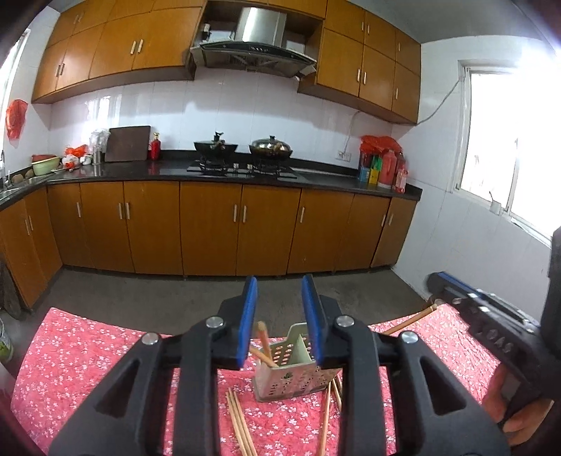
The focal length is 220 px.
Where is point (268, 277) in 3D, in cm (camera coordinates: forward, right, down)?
(164.0, -9.0, 37.9)

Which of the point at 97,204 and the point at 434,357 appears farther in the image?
the point at 97,204

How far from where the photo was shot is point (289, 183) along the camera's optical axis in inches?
52.07

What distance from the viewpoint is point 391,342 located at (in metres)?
0.067

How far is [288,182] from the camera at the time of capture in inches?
51.86

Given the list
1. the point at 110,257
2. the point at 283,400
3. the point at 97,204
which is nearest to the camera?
the point at 283,400

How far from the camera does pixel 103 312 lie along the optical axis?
3.014 ft

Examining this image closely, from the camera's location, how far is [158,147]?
1.424 meters

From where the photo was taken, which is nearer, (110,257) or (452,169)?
(110,257)

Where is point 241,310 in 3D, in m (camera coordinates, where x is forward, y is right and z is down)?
(0.086, -0.016, 0.035)

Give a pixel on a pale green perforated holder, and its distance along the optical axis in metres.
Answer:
(298, 373), 0.232 metres

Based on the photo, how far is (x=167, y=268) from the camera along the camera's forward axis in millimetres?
1342

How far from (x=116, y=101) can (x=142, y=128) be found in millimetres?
424

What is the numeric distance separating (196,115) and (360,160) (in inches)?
60.93

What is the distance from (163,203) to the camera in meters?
1.158

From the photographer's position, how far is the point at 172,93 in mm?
1335

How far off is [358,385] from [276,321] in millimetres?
1297

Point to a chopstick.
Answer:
[263,337]

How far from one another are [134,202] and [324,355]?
138.9 centimetres
